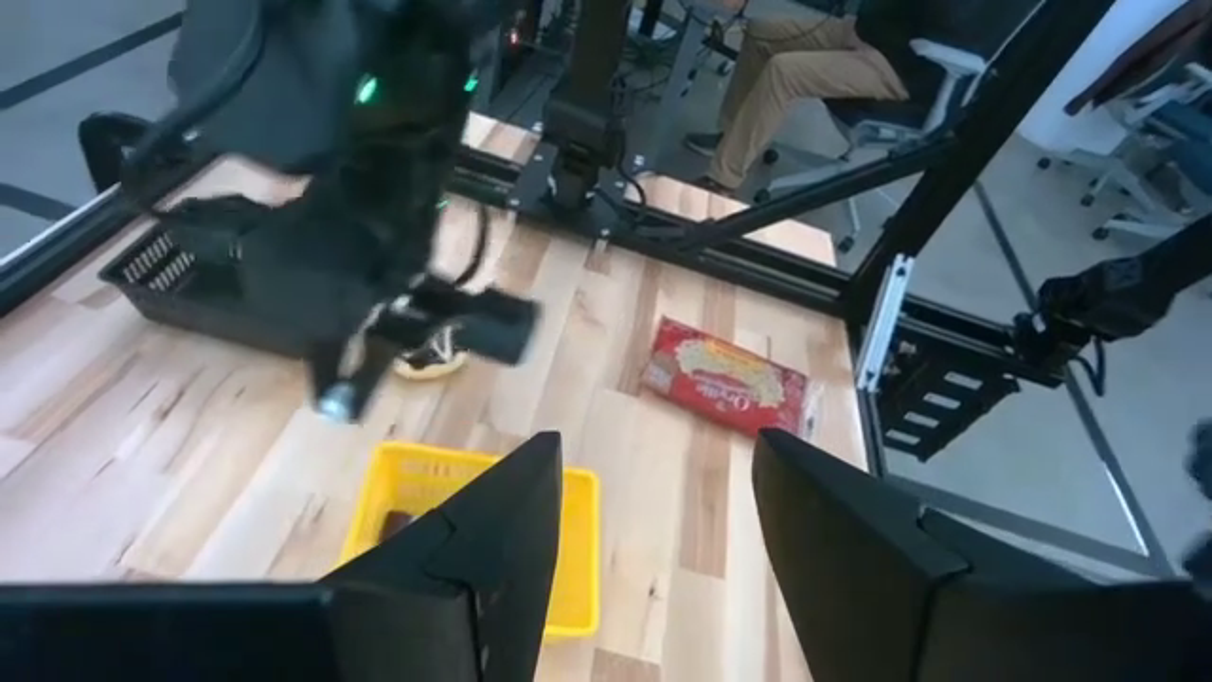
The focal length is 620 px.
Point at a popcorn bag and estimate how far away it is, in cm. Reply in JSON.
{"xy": [750, 394], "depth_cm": 59.5}
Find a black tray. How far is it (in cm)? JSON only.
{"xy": [199, 300], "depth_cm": 51.4}
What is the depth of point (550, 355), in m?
0.583
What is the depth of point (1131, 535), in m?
1.868
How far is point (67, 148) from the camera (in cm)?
184.6
